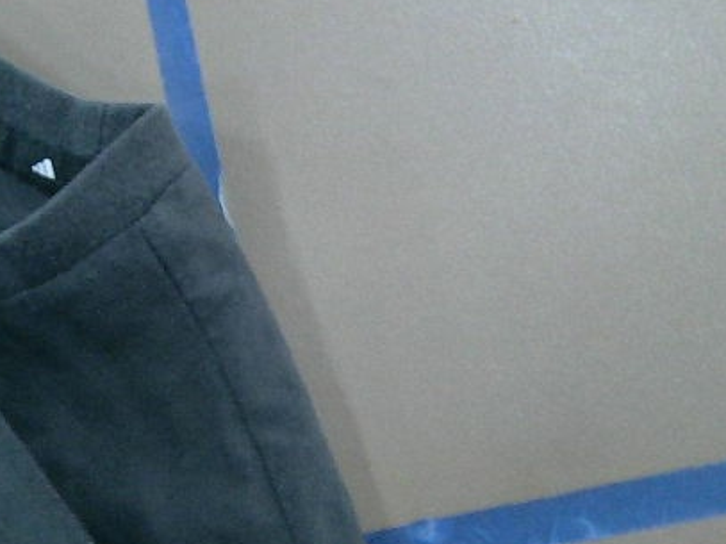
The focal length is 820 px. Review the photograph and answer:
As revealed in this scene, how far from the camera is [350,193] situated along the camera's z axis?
18.8 cm

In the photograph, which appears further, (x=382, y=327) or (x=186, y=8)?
(x=186, y=8)

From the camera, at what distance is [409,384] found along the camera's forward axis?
176 mm

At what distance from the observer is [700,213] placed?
0.178 metres

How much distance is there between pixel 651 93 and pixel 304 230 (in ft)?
0.264

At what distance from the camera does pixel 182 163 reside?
0.180 meters

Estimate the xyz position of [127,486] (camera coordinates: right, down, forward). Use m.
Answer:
(-0.051, 0.046, 0.172)

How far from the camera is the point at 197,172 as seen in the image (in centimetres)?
18.2

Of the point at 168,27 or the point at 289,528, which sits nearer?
the point at 289,528

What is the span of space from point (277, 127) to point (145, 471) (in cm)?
8.4

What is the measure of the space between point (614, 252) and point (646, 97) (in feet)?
0.116

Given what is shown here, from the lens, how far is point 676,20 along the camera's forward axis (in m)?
0.189

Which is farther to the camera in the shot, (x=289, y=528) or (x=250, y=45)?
(x=250, y=45)

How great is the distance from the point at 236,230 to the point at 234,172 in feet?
0.047

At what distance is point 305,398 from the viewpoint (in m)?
0.172

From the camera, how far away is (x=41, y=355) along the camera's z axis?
0.181m

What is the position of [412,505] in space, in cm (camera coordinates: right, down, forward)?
(1.0, 4.8, 17.0)

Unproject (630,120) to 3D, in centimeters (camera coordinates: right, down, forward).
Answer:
(5.7, -3.2, 18.5)

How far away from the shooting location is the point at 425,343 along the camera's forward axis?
0.178 meters

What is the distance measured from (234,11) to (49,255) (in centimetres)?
7.5

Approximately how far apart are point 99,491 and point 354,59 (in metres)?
0.114
